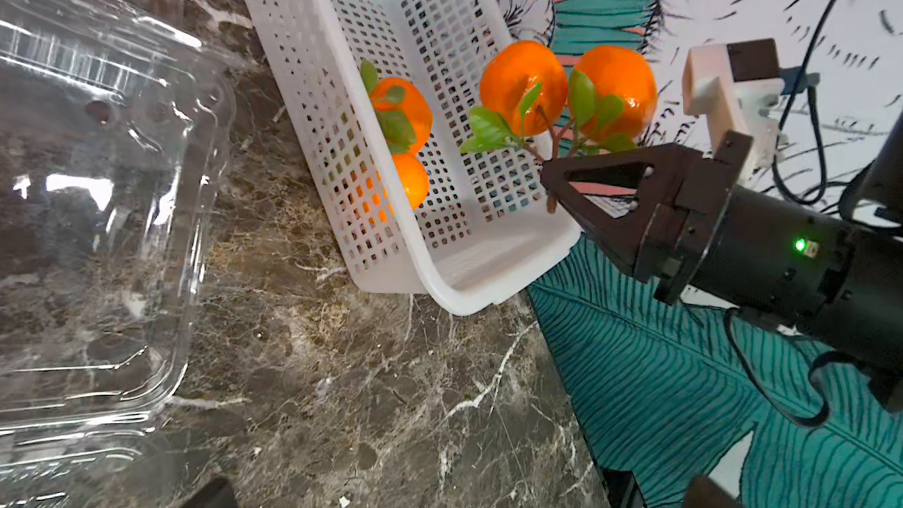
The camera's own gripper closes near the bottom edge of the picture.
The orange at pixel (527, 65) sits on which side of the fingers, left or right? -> The orange at pixel (527, 65)? right.
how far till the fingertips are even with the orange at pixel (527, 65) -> Looks like 9.4 in.
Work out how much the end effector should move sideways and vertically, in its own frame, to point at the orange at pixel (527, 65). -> It's 1.8 in to the right and 2.1 in up in the gripper's frame.
